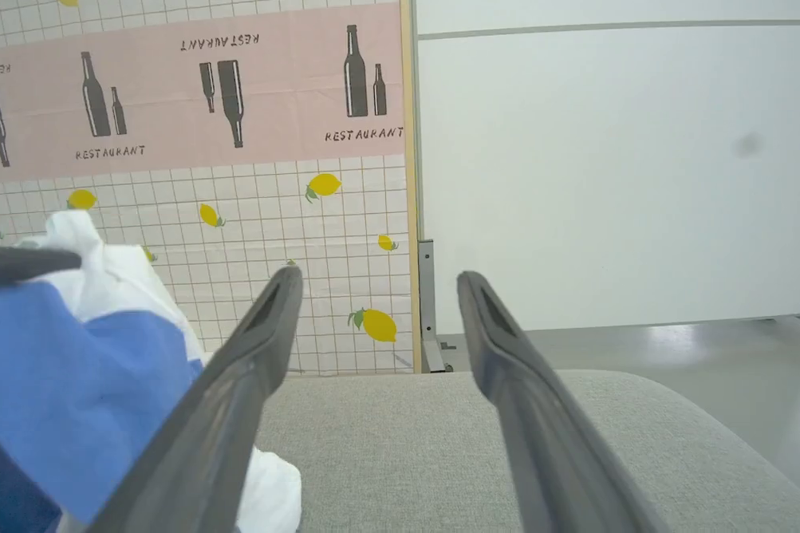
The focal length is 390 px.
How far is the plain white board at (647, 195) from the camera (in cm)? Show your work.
Real size ≈ 78.4 cm
Edge pixels: (640, 30), (653, 322)
Size in pixels = √((653 − 640)² + (322 − 30)²) = 292 px
Depth = focal length × real size ÷ size in pixels = 390 × 78.4 ÷ 292 = 104.7 cm
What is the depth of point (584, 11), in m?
0.945
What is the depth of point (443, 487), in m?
0.308
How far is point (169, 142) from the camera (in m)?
0.901
